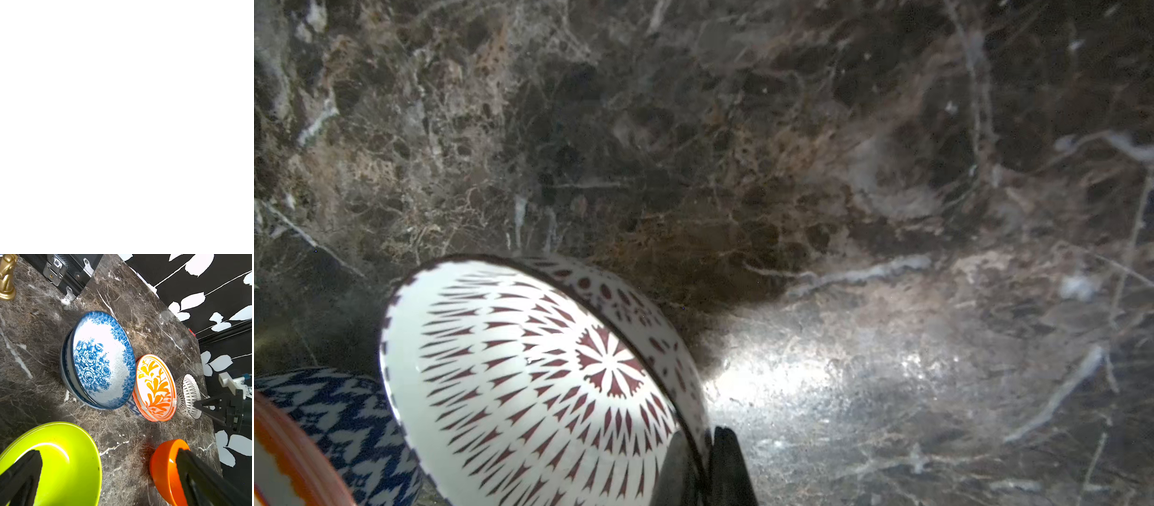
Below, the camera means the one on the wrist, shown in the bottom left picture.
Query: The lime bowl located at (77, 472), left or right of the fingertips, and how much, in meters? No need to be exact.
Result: About 0.04 m to the left.
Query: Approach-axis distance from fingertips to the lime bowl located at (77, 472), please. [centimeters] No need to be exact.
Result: 5 cm or so.
